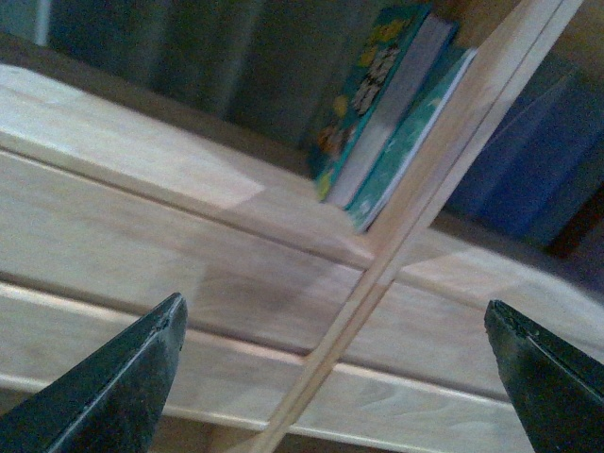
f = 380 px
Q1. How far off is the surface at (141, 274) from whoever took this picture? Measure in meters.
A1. About 0.398 m.

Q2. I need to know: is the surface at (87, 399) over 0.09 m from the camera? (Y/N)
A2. N.

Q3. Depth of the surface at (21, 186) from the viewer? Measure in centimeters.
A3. About 33.8 cm.

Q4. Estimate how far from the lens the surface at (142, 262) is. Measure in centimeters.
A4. About 39.1 cm.

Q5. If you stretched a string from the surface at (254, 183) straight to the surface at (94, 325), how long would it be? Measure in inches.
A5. About 9.6 in.

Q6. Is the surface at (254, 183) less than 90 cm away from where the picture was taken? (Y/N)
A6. Y.

